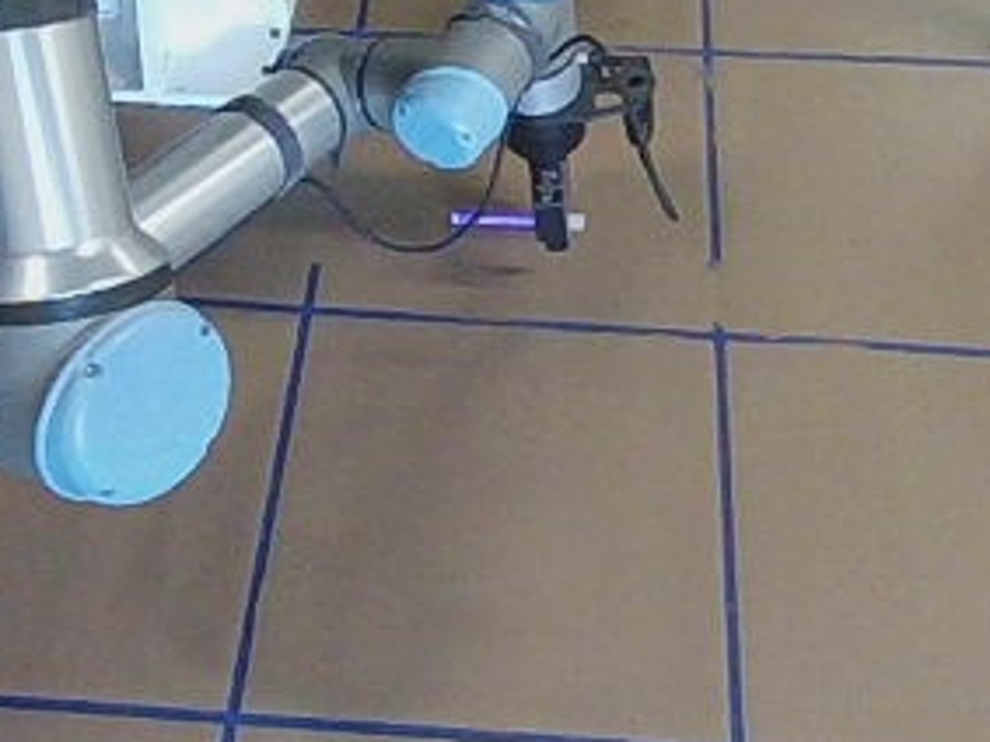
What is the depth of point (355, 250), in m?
1.298
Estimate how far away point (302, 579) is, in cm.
109.1
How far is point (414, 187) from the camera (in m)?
1.347
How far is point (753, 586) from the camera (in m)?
1.087
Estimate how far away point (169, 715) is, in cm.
102.6
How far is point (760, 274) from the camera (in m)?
1.281
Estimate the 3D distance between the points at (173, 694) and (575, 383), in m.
0.450
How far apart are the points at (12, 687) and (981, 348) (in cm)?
91.8
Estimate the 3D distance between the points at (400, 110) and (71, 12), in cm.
34.3
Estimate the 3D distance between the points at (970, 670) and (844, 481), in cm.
19.1
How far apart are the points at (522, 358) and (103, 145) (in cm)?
60.3
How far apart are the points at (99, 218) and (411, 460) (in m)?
0.518
